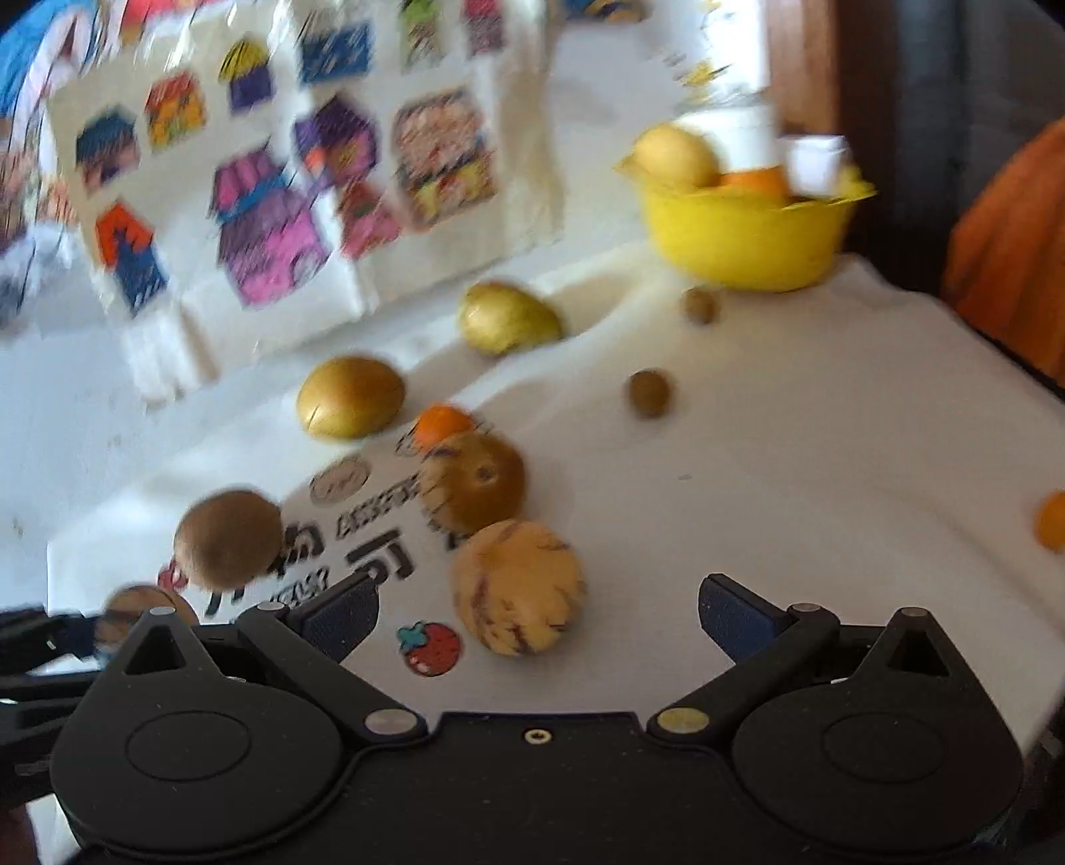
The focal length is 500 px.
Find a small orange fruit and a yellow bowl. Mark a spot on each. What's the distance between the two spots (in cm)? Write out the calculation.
Small orange fruit: at (441, 418), depth: about 27.1 cm
Yellow bowl: at (737, 238), depth: about 30.3 cm
Difference across the image: about 23.3 cm
Depth difference = 30.3 - 27.1 = 3.2 cm
Total distance = sqrt(difference across the image^2 + depth difference^2) = sqrt(23.3^2 + 3.2^2) = 23.5 cm
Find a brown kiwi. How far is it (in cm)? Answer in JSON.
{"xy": [231, 535], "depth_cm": 20.8}
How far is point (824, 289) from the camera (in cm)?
36.9
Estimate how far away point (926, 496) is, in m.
0.215
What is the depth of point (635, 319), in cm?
36.8
